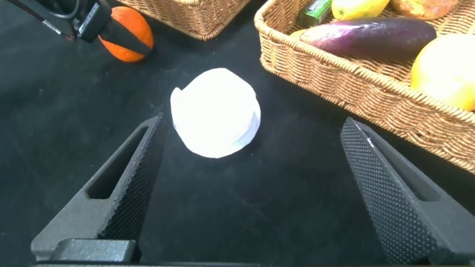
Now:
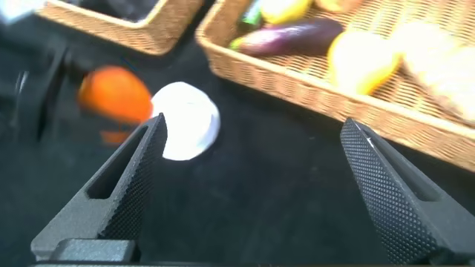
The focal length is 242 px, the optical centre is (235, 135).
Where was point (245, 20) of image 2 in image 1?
[309, 13]
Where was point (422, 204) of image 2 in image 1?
on the gripper
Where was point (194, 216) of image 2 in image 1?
[215, 226]
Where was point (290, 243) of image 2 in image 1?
out of view
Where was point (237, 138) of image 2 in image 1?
[280, 143]
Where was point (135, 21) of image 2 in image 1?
[184, 0]
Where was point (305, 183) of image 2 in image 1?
[359, 212]
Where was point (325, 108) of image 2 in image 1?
[397, 124]
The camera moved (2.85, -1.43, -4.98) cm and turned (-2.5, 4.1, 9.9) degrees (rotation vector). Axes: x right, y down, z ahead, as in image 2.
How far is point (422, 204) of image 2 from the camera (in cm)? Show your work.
Match in image 1: it moves with the camera, so can't triangulate
Depth ~ 7.7 cm
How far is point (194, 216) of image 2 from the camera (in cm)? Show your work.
Match in image 1: (215, 226)
Lens distortion: small
With the camera's turn undone = (215, 226) rotated by (2.5, -4.1, -9.9) degrees = (213, 218)
Disparity in x = 213 - 194 = 19 px
Pixels from centre = 213 - 235 = -22 px
Depth = (focal length * move right - pixels from centre * move ahead) / disparity = (242 * 2.85 - (-22) * (-4.98)) / 19 = (689.7 - 109.56) / 19 = 580.14 / 19 = 30.5 cm
